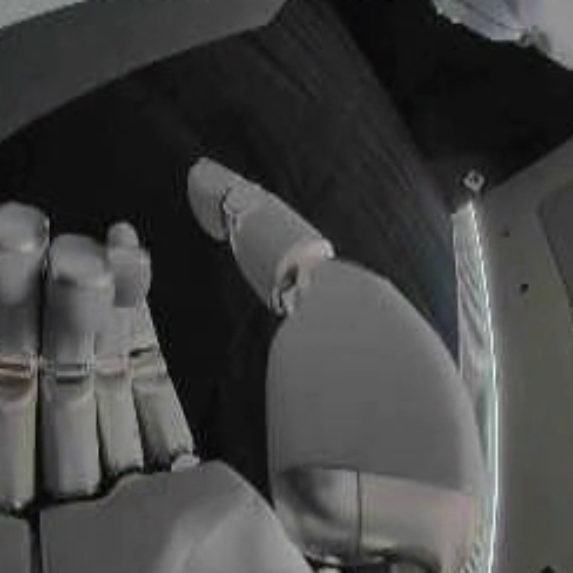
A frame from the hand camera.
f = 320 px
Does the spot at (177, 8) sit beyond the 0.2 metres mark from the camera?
yes
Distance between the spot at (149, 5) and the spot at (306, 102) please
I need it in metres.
1.22 metres
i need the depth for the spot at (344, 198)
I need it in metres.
1.36 metres
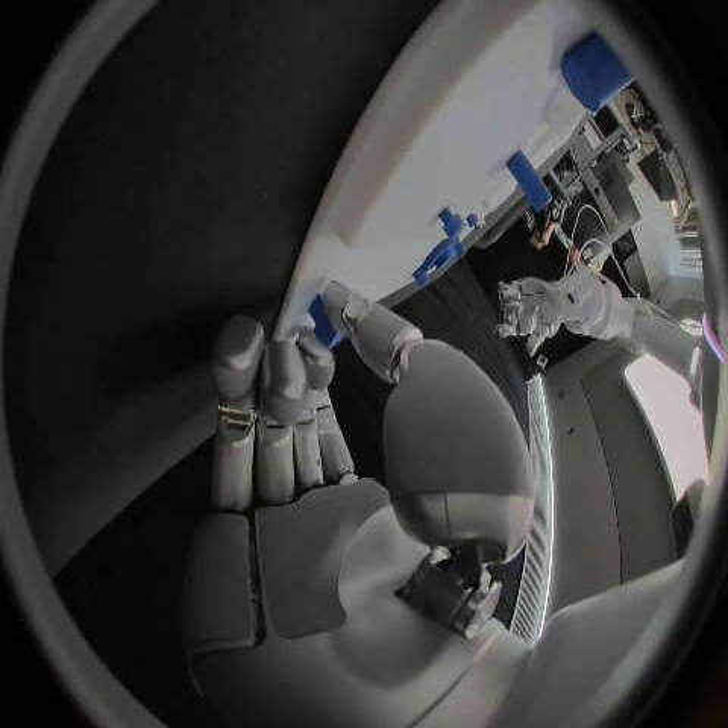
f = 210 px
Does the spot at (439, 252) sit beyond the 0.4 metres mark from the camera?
no
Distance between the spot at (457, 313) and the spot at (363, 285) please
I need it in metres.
1.65 metres
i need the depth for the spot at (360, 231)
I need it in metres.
0.07 metres
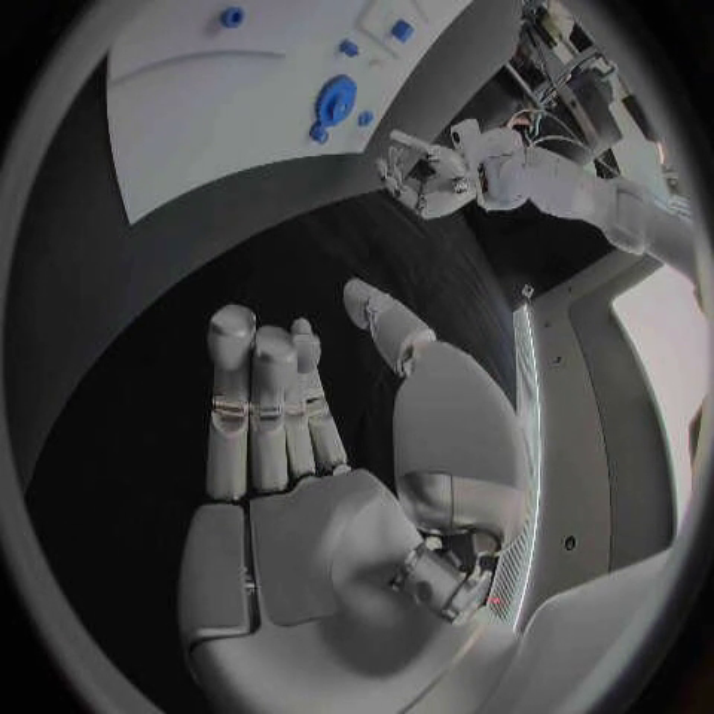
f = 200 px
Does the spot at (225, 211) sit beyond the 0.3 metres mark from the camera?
no
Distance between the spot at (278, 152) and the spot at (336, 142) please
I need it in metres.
0.11 metres
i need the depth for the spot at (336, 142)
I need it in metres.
0.24 metres
